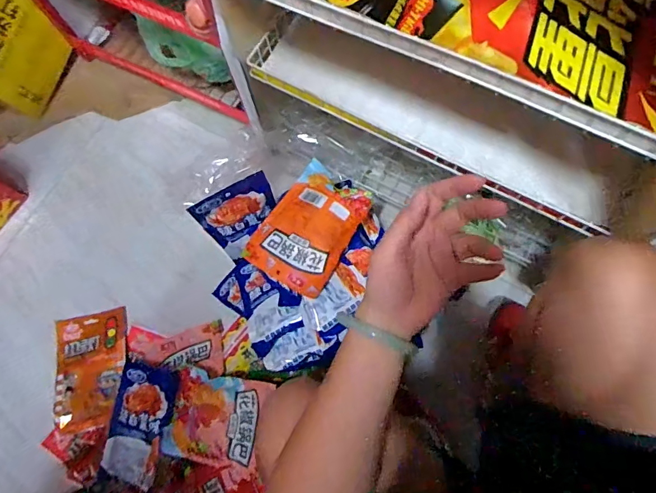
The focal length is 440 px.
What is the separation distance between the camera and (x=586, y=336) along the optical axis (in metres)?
0.465

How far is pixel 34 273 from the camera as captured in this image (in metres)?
1.001

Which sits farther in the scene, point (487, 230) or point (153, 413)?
point (487, 230)

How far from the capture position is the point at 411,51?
18.48 inches

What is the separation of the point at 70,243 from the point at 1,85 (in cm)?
36.4

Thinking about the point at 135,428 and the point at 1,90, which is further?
the point at 1,90

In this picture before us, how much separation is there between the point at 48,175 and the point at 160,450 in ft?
2.194

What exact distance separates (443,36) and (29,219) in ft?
3.245

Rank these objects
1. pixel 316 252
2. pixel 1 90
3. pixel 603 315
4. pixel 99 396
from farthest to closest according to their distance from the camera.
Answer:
pixel 1 90, pixel 99 396, pixel 316 252, pixel 603 315

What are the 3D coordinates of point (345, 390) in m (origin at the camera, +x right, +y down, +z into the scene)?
(0.015, 0.125, 0.379)

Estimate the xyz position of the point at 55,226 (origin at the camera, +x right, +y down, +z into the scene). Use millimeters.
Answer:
(-630, -47, 1006)

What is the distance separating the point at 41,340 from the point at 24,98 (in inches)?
21.74

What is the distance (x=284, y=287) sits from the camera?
746 millimetres

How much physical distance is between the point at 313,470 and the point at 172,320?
0.650 m

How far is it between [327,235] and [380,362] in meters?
0.395

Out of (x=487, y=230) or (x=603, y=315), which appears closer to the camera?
(x=603, y=315)

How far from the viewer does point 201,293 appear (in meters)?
1.002

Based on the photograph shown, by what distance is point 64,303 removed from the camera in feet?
3.317

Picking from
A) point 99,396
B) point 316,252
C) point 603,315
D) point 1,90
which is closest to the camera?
point 603,315

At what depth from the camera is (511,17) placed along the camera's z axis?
49.6 cm

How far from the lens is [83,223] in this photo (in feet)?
3.305

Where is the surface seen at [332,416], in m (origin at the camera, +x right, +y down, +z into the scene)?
(0.004, 0.148, 0.380)

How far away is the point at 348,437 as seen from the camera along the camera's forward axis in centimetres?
38.0
